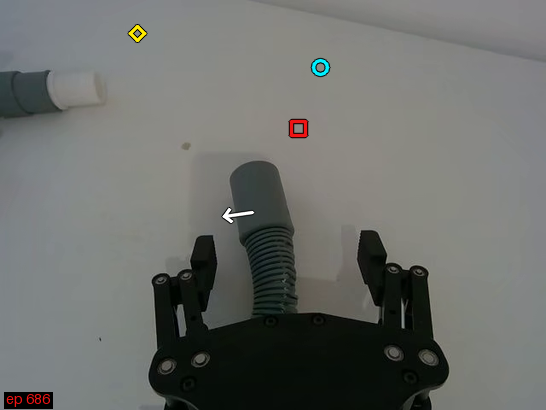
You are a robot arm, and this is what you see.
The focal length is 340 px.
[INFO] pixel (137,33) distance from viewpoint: 246mm.
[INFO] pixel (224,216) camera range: 184mm.
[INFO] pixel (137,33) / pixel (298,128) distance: 145mm.
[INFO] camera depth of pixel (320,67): 235mm.
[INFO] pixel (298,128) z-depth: 211mm.
